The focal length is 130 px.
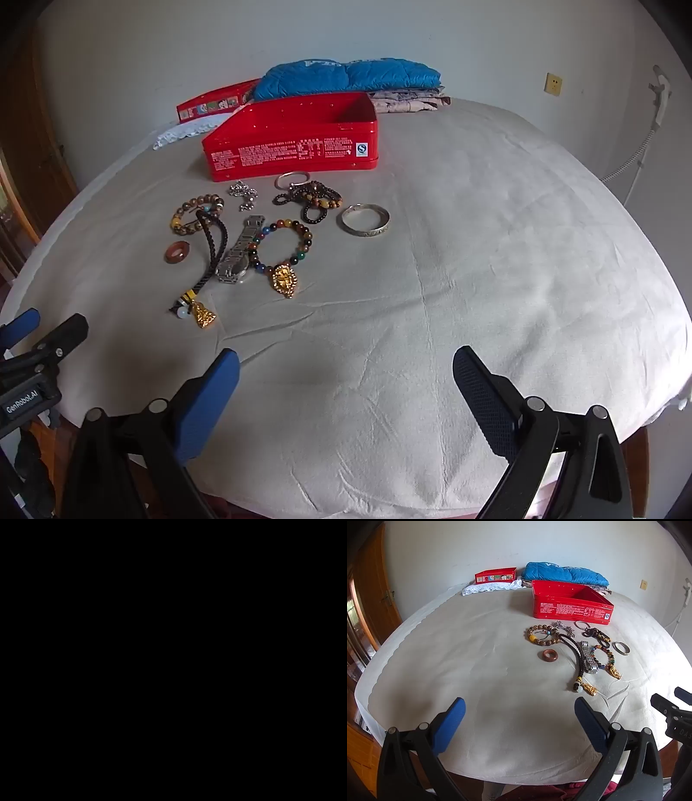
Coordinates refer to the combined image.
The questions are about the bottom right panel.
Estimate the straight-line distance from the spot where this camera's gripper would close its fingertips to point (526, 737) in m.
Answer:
0.066

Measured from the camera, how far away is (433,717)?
165 mm

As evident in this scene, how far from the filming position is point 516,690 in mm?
202

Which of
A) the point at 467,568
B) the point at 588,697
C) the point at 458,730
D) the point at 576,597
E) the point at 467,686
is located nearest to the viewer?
the point at 458,730

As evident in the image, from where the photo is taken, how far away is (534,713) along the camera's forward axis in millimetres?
174

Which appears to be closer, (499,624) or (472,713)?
(472,713)

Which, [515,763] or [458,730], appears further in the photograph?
[458,730]

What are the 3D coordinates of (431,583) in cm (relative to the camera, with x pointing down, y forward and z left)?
(-69.4, 79.8, 77.0)

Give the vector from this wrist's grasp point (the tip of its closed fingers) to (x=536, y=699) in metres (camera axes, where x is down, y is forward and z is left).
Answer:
(0.019, 0.059, -0.024)

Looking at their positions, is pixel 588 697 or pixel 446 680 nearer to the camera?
pixel 588 697

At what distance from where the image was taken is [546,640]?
28.5cm

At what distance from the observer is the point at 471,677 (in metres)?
0.220

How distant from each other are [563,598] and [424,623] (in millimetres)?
484

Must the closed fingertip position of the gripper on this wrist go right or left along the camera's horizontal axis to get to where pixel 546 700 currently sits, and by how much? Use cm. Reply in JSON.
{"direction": "right", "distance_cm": 3.9}

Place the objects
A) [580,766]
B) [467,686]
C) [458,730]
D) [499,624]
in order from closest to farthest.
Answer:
1. [580,766]
2. [458,730]
3. [467,686]
4. [499,624]

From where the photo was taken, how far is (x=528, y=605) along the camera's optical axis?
1.383ft

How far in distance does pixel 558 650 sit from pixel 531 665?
0.072 meters

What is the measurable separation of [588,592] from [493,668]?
0.502m

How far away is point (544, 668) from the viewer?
230 millimetres

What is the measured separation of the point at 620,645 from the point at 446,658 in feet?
1.402

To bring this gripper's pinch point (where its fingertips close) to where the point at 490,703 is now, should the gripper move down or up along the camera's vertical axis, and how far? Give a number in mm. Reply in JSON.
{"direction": "down", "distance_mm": 25}

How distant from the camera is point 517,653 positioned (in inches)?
10.10

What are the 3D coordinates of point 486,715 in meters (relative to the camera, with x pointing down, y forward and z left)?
(0.074, 0.174, 0.049)

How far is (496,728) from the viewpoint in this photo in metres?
0.161

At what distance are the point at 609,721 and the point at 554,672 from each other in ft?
0.411

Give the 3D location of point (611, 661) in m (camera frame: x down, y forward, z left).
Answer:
(-0.002, 0.233, -0.194)

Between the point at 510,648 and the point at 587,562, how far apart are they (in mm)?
937
